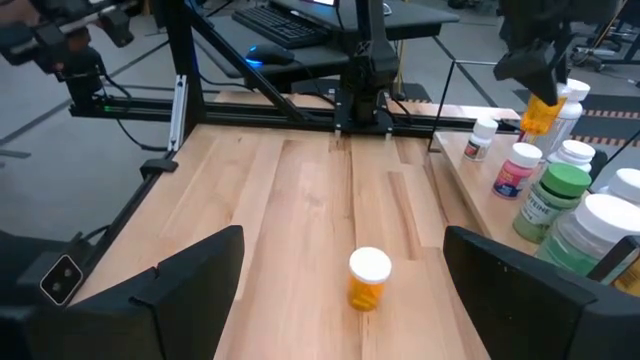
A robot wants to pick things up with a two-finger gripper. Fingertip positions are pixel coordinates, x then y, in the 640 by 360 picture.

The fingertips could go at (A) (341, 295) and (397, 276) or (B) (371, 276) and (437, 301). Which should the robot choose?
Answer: A

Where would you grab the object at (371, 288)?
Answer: [[338, 271], [395, 288]]

